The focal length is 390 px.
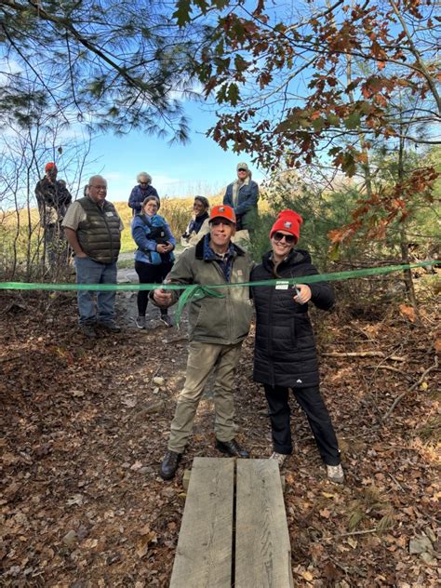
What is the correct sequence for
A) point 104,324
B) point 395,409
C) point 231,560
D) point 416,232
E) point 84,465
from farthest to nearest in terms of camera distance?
point 104,324
point 416,232
point 395,409
point 84,465
point 231,560

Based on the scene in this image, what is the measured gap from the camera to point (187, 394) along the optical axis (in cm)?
298

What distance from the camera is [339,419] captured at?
3.91 m

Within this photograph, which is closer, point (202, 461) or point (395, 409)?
point (202, 461)

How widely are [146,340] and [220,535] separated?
3802 millimetres

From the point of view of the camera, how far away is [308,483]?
304 cm

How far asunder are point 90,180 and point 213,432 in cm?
352

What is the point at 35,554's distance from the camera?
2.50m

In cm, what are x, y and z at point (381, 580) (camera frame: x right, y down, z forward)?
(96, 170, 234)

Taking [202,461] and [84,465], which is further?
[84,465]

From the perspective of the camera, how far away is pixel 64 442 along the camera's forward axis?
11.7ft

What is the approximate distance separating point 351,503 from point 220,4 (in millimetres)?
3380

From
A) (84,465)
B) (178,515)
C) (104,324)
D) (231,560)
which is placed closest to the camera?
(231,560)

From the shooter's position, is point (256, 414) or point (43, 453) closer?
point (43, 453)

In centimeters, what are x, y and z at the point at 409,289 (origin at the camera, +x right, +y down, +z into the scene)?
(232, -5, 483)

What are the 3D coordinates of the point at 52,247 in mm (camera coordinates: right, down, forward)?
(-2655, -743, 6223)

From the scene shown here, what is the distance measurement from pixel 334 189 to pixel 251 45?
7.51 feet

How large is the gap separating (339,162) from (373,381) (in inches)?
98.7

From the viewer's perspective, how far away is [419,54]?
315 cm

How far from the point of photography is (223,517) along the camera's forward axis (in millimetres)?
2318

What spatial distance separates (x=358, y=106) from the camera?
8.50ft

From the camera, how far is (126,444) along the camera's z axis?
11.8 feet

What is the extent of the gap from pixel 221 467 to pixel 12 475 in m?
1.71
